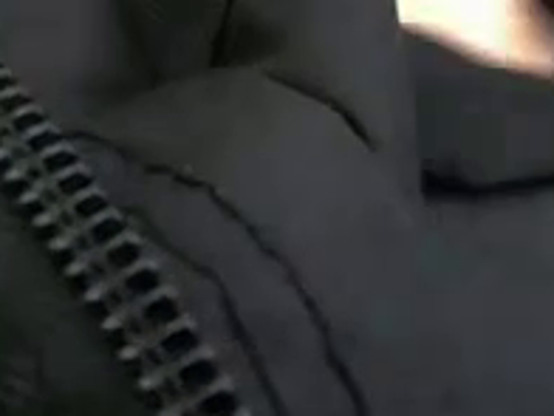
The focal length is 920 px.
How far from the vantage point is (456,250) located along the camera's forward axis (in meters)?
0.311

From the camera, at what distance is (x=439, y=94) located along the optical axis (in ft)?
1.098

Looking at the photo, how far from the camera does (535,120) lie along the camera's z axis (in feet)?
1.105

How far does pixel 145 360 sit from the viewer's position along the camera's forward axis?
7.4 centimetres

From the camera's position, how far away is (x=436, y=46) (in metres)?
0.349

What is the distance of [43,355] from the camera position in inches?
3.07

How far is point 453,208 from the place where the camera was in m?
0.321

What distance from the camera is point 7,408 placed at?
3.21 inches

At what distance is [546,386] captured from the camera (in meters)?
0.284
